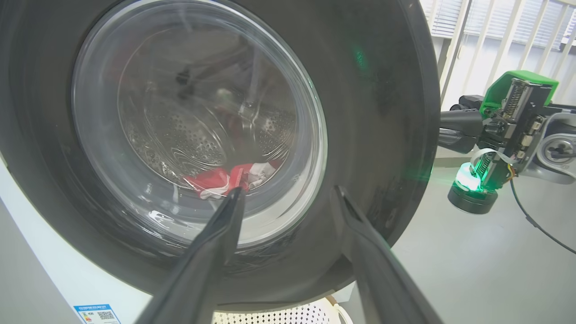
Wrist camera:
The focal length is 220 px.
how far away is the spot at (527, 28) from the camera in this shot Somewhere near 113.2 cm.
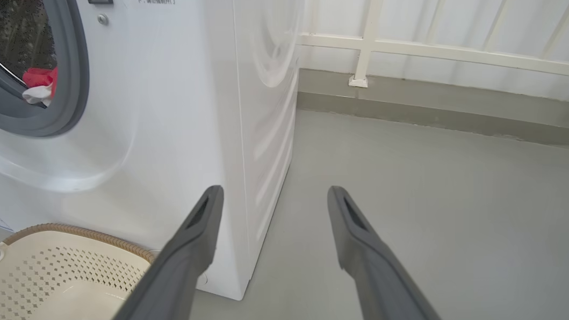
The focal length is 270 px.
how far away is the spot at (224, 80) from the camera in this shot Somewhere near 20.5 cm.
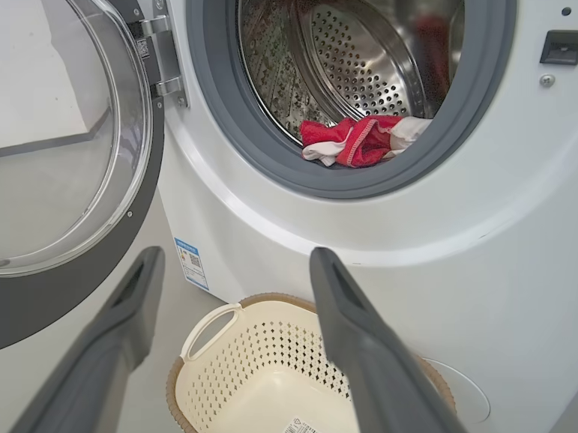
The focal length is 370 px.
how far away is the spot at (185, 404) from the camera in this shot Somewhere near 44.0 cm.
